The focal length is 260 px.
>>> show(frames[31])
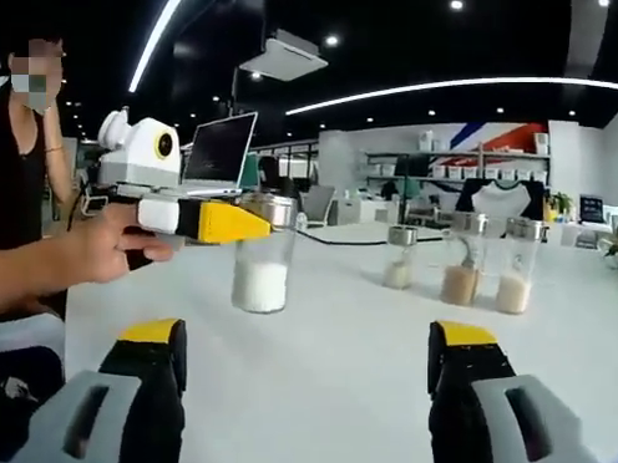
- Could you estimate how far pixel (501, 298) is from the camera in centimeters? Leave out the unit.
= 26.5
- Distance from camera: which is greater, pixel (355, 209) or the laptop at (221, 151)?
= pixel (355, 209)
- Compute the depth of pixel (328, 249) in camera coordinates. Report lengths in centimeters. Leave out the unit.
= 61.4
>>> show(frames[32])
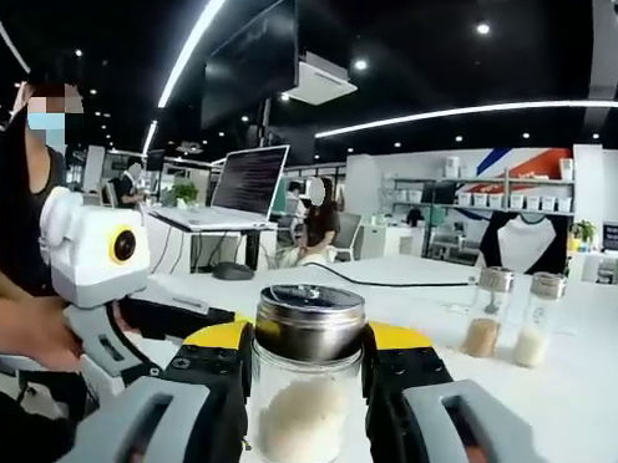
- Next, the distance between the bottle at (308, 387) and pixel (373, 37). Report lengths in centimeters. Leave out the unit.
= 324.9
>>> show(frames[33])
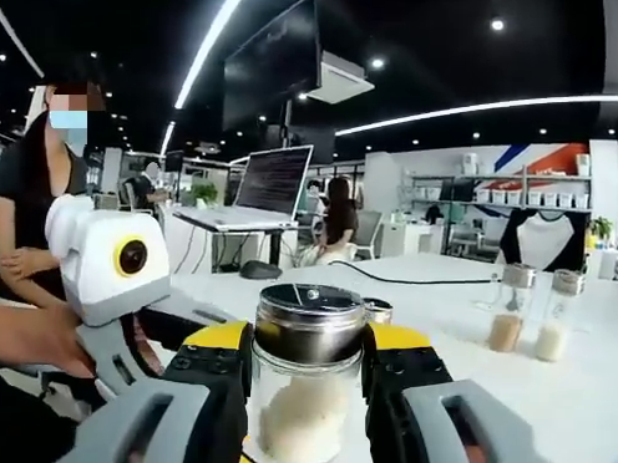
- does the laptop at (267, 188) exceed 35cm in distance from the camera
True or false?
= true
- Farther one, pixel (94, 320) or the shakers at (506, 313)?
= shakers at (506, 313)
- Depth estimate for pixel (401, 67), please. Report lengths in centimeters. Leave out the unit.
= 288.5
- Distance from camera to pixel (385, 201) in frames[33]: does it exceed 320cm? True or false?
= true
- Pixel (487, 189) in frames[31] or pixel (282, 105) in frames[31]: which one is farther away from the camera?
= pixel (282, 105) in frames[31]
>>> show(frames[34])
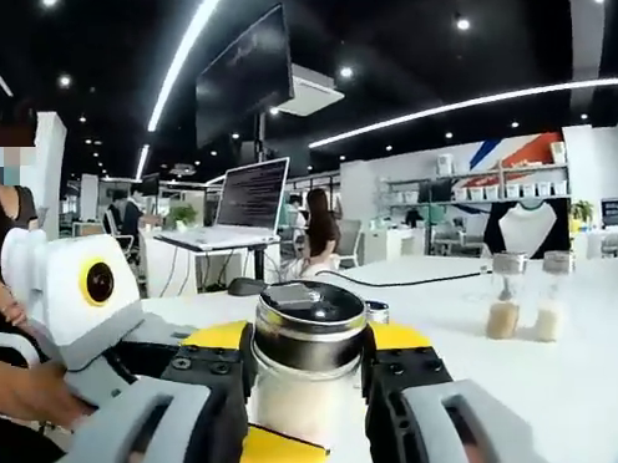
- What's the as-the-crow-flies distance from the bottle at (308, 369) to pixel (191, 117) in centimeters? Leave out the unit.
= 511.0
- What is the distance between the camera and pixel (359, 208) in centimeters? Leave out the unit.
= 582.3
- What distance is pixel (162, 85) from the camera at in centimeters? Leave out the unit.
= 251.3
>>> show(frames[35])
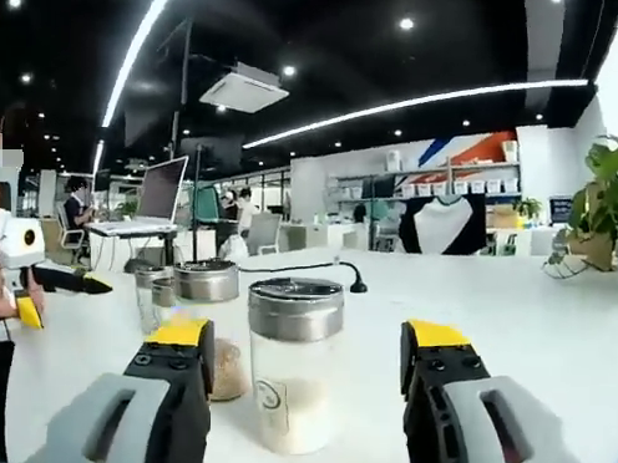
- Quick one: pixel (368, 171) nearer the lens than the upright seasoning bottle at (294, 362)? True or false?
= false
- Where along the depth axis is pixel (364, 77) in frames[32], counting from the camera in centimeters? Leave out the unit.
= 325.0
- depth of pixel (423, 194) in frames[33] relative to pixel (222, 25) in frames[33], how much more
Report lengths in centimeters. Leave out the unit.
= 343.8
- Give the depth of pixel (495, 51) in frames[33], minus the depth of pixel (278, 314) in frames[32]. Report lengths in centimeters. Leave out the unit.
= 184.5
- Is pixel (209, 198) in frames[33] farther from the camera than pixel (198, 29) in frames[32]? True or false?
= true
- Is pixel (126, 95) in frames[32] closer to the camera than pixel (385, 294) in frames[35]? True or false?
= false
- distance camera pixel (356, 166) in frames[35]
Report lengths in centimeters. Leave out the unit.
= 558.8
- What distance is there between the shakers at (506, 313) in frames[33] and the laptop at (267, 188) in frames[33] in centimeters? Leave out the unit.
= 76.3
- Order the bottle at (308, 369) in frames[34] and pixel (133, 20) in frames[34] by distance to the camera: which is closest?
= bottle at (308, 369) in frames[34]
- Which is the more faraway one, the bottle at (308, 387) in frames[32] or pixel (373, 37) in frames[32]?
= pixel (373, 37) in frames[32]
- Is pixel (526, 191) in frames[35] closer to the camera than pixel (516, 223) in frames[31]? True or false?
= false
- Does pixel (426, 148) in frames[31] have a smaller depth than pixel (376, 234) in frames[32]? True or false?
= false
